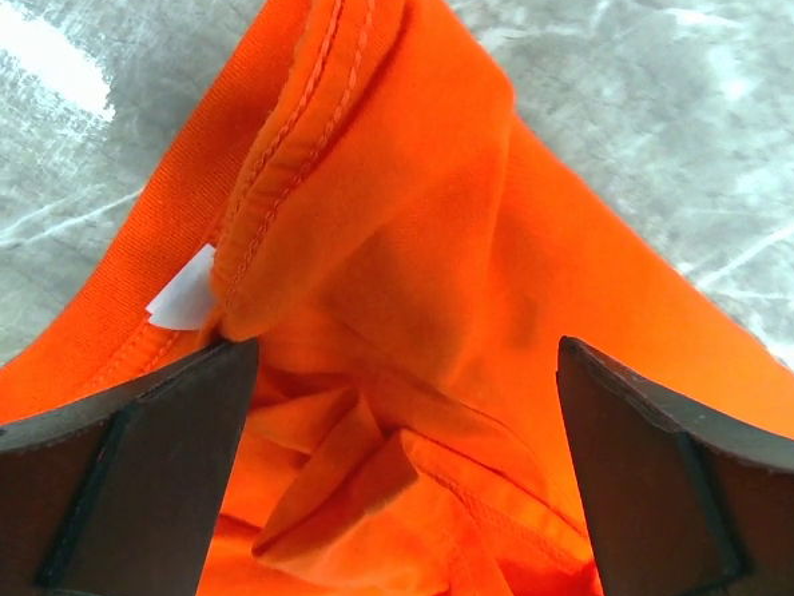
Query: how far is the orange cloth at <411, 254> away from the gripper tips
Result: 2.8 centimeters
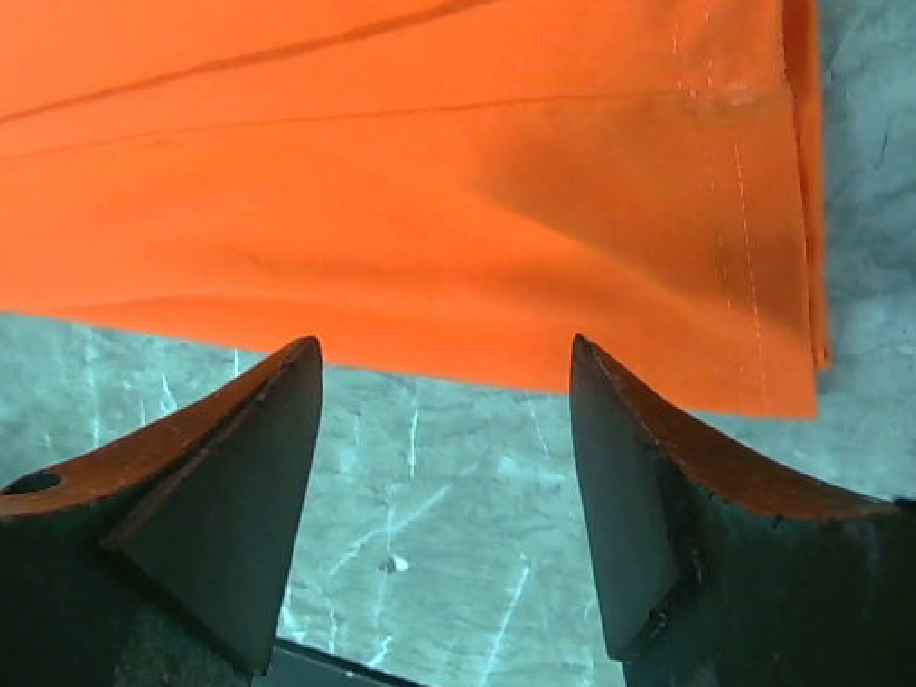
Query: how far is the orange cloth at <436, 107> away from the gripper tips
Result: 7.0 centimeters
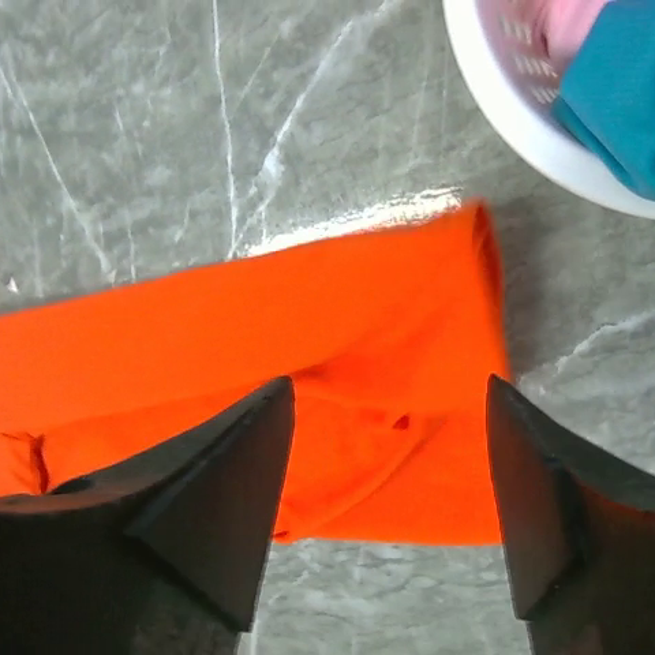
Query: how far is the basket at <512, 82> away from the gripper tips
Result: 9.3 centimeters
